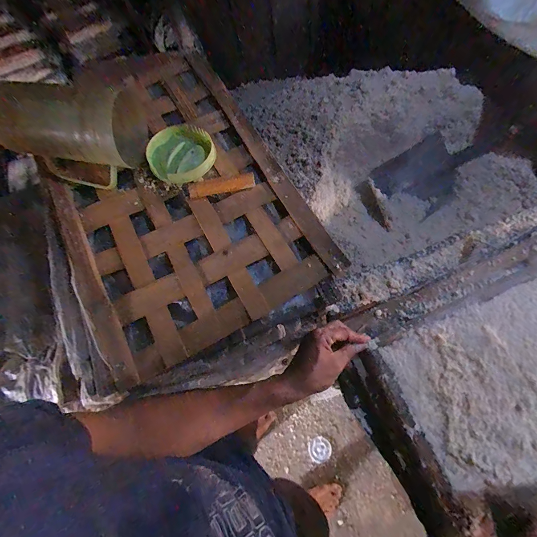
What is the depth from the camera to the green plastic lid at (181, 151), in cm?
49.9
